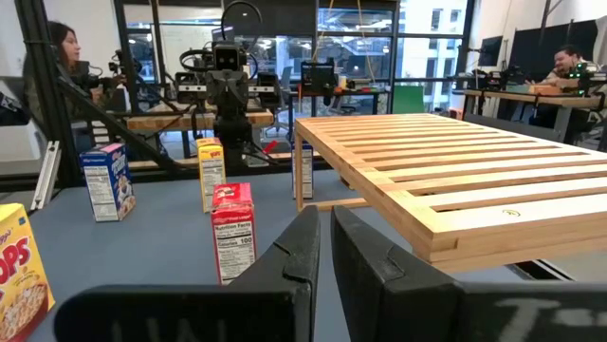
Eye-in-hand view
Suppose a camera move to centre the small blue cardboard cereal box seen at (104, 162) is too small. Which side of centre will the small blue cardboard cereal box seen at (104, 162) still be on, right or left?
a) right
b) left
b
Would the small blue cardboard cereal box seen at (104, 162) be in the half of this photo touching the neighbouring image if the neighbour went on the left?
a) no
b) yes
b
